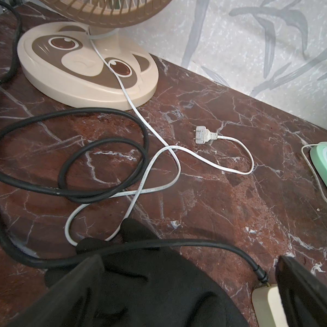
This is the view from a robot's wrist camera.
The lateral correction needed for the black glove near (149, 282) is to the left.
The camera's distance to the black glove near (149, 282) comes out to 175 mm.
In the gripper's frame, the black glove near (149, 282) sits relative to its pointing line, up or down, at 87 mm down.
